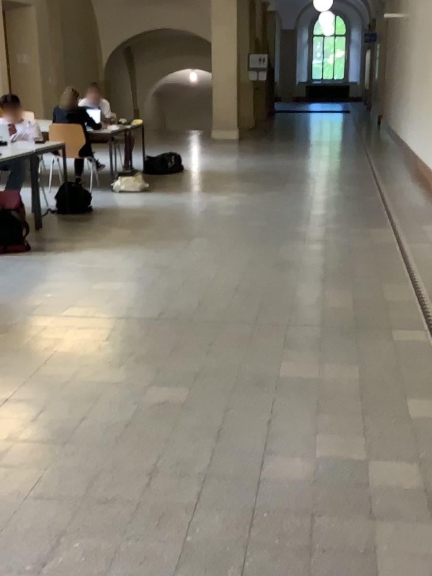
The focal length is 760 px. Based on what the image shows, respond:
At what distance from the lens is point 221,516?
102 inches

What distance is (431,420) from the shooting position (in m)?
3.26

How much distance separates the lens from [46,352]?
4.13 m

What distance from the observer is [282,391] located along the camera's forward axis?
3609 millimetres

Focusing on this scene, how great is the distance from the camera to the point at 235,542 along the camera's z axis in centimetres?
243

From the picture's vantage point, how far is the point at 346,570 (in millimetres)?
2273

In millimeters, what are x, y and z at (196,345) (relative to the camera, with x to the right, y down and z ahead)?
(-108, 323, 4242)

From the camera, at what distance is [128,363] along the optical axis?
3984mm

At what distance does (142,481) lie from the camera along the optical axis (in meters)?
2.82

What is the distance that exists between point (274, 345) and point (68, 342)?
1158 mm

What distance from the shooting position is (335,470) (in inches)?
113

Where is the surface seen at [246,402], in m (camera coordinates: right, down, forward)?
(0.14, 0.53, 3.50)

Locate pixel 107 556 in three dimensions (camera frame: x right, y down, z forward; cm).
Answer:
(-34, 84, 237)
